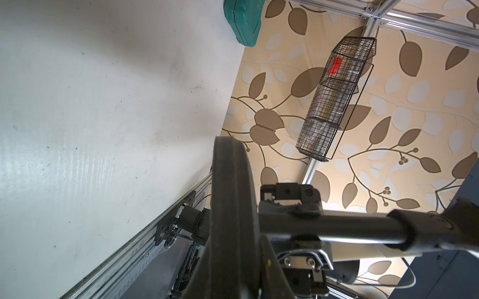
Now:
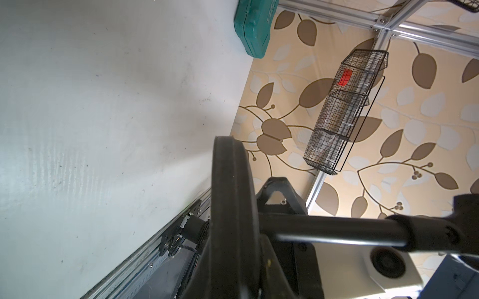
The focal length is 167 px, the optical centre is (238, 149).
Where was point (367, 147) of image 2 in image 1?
[356, 135]
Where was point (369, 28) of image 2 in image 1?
[358, 16]
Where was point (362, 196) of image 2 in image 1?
[352, 183]
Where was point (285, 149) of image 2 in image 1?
[278, 139]
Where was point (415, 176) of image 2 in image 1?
[402, 162]
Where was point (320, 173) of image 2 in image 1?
[312, 161]
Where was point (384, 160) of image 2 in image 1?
[373, 147]
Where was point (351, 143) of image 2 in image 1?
[341, 131]
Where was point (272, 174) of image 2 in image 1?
[265, 164]
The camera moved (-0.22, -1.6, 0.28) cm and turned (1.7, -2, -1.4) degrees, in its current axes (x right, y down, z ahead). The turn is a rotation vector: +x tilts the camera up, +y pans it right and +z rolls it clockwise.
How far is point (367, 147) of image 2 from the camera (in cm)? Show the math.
Same point in image 1: (356, 135)
Lens distortion: small
With the camera's turn undone = (356, 135) rotated by (-1.7, 2, 1.4) degrees = (365, 143)
Disparity in y = 143 − 147 = -4 px, too small to triangulate
Estimated depth ≈ 64.6 cm
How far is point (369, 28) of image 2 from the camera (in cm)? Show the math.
Same point in image 1: (358, 16)
Lens distortion: small, but non-square pixels can throw off triangulation
Estimated depth ≈ 59.2 cm
